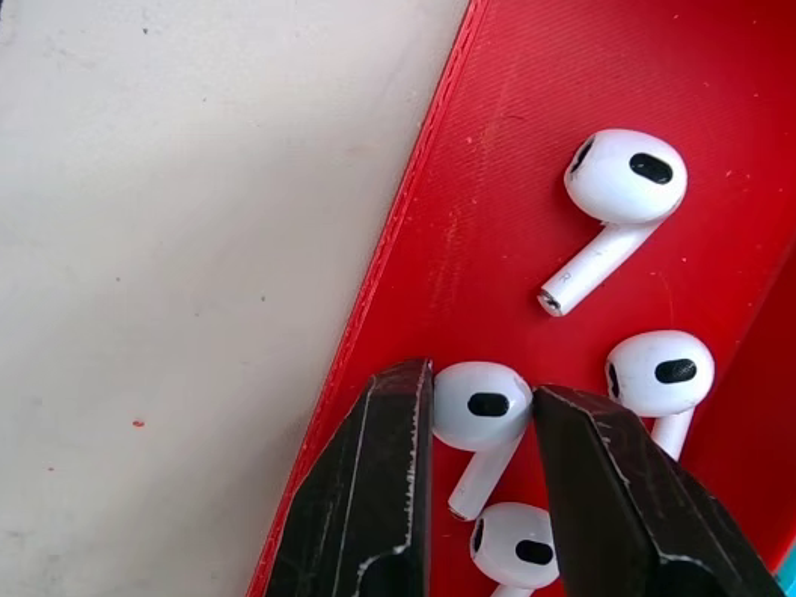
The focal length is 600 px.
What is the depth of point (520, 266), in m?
0.10
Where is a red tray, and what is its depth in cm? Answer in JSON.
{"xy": [792, 260], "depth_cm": 10.8}
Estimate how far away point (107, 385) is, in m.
0.10
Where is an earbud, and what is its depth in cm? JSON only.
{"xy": [624, 177], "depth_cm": 8.9}
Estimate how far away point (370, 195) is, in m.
0.10
